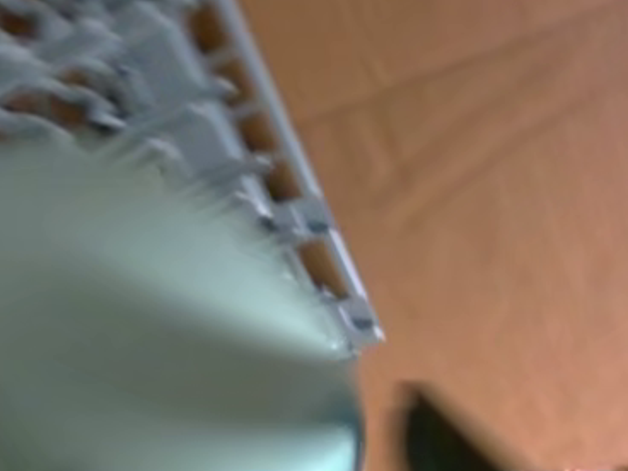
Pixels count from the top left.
Along the optical axis, the point at x=376, y=343 lies beyond the point at x=227, y=137 by 10.2 centimeters.
When the point at x=79, y=96 and the point at x=560, y=118 are compared by camera distance, the farther is the point at x=560, y=118.
Straight-line distance, the point at x=623, y=180 to the point at x=376, y=343: 22.8 centimeters.
